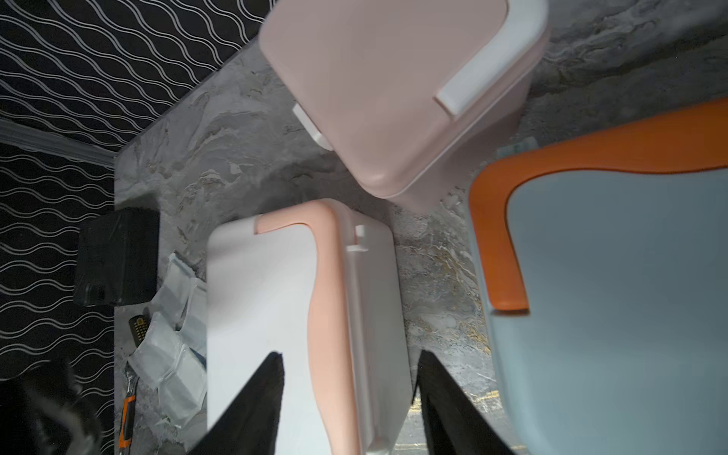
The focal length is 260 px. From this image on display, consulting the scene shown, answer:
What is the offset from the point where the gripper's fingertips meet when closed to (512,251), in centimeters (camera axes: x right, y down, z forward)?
(8.6, -3.6, 4.3)

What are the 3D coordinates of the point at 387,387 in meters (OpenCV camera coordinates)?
(0.031, 0.138, 0.229)

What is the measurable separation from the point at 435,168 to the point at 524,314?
0.351ft

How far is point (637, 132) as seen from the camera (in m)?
0.121

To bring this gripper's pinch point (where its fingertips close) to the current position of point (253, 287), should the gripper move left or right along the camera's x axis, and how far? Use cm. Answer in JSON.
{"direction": "left", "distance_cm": 9.0}

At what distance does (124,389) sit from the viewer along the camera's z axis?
55.9 cm

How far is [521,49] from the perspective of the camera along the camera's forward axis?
0.482 ft

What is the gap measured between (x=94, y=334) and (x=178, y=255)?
34.3 centimetres

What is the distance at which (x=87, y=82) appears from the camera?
0.544m

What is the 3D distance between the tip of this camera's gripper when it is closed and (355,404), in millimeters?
115

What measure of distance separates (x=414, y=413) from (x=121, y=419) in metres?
0.631

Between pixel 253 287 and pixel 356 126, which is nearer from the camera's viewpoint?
pixel 356 126

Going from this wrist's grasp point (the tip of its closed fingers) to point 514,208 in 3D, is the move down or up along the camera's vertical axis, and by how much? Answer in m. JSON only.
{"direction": "up", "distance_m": 0.058}

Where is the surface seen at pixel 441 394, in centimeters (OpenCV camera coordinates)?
(2.5, 4.5, 7.2)

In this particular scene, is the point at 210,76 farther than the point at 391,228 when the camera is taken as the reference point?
Yes

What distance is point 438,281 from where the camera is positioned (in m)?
0.299

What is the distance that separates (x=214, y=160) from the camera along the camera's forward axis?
51.2cm

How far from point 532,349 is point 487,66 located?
149mm

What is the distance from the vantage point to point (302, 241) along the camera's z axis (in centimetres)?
21.3

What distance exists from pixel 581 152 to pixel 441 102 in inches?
3.11

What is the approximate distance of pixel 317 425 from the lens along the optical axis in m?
0.189

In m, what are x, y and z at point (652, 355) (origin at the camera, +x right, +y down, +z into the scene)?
(0.131, 0.054, 0.111)

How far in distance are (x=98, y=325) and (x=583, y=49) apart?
40.45 inches

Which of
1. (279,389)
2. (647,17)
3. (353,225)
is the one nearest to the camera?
(279,389)

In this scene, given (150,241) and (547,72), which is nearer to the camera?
(547,72)

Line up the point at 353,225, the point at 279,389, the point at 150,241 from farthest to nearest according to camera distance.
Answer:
the point at 150,241 → the point at 353,225 → the point at 279,389

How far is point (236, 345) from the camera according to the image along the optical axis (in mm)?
230
